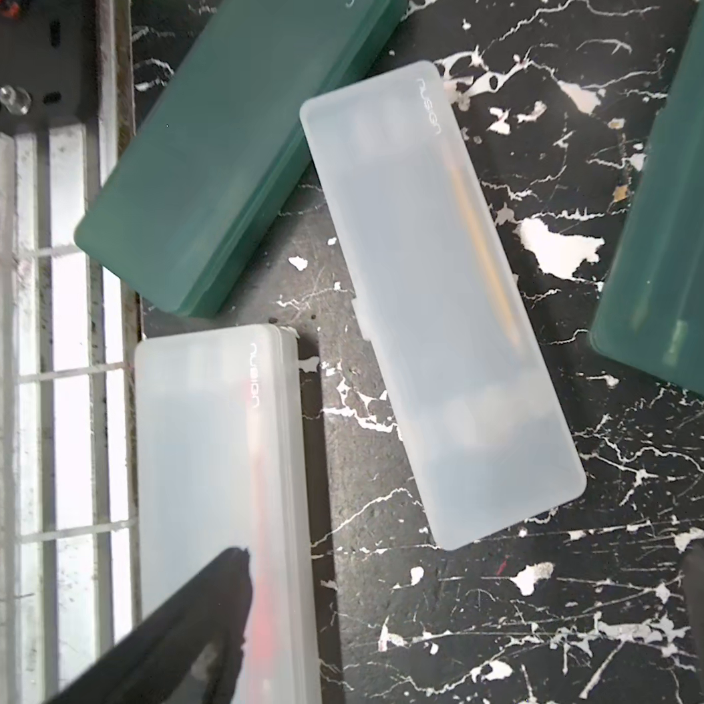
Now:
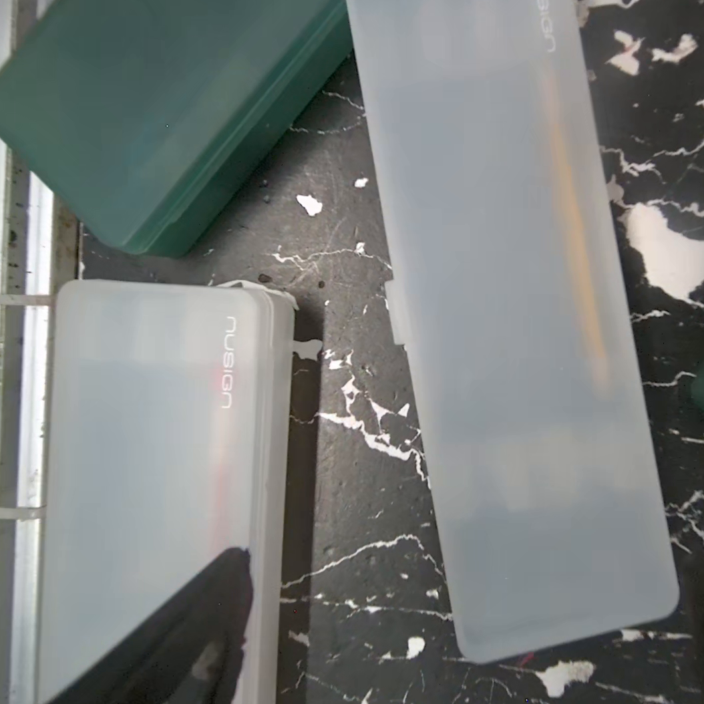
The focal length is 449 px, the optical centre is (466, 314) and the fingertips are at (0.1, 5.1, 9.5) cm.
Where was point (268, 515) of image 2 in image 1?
[294, 492]
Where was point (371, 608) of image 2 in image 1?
[380, 551]
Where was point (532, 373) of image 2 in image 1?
[462, 347]
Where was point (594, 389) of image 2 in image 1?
[512, 354]
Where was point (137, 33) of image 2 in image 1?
[173, 171]
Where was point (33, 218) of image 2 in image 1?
[107, 310]
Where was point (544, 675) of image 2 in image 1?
[517, 579]
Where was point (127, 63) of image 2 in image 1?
[168, 191]
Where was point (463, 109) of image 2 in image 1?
[389, 180]
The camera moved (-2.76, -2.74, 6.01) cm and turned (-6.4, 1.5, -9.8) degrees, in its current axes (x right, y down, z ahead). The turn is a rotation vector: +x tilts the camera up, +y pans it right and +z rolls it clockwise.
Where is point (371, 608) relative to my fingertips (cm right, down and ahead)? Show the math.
Same point in image 1: (380, 551)
Lens distortion: small
Corrected for the turn = (380, 551) rotated by (6.4, -1.5, 9.8) degrees = (339, 474)
Shift in y = 474 - 608 = -134 px
Pixels from centre = 474 - 314 = 160 px
Depth = (focal length · move down - pixels from centre · move ahead) / shift = (449 · (-2.74) - 160 · 6.01) / (-134) = (-1230.26 - 961.6) / (-134) = -2191.86 / (-134) = 16.4 cm
Right of the camera ≈ -3.4 cm
Down from the camera ≈ 10.1 cm
Offset = (right, down, depth) - fingertips = (-3.4, 10.1, 16.4) - (0.1, 5.1, 9.5) = (-3.5, 5.0, 6.9) cm
Between the fingers? no
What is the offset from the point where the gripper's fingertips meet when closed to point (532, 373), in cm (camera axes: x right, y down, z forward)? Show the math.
Same point in image 1: (462, 347)
Lens distortion: small
Corrected for the turn = (462, 347) rotated by (6.4, -1.5, 9.8) degrees = (449, 295)
Shift in x = 449 - 532 = -83 px
Pixels from centre = 449 - 466 = -17 px
Depth = (focal length · move right - pixels from centre · move ahead) / shift = (449 · (-2.76) - (-17) · 6.01) / (-83) = (-1239.24 - (-102.17)) / (-83) = -1137.07 / (-83) = 13.7 cm
Right of the camera = (x - centre x) · depth / focal length = (532 - 466) · 13.7 / 449 = 2.0 cm
Down from the camera = (y - centre y) · depth / focal length = (373 - 314) · 13.7 / 449 = 1.8 cm
Offset = (right, down, depth) - fingertips = (2.0, 1.8, 13.7) - (0.1, 5.1, 9.5) = (1.9, -3.3, 4.2) cm
Between the fingers? no
